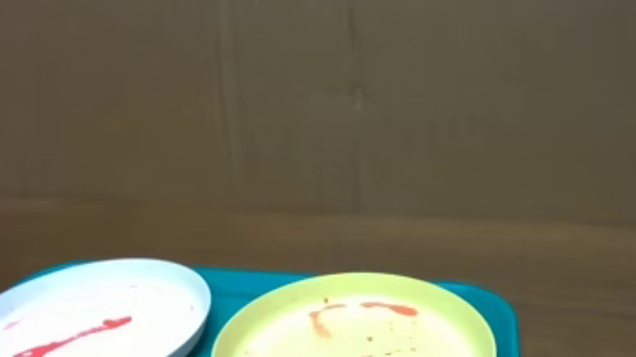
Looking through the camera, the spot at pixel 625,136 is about 21 inches away.
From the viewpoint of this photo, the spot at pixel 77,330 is 18 inches away.
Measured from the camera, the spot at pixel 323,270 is 21 inches away.
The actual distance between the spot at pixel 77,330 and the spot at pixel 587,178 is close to 18 inches.
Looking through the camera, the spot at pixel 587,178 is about 22 inches away.
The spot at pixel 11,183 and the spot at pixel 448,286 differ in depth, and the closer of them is the spot at pixel 448,286.
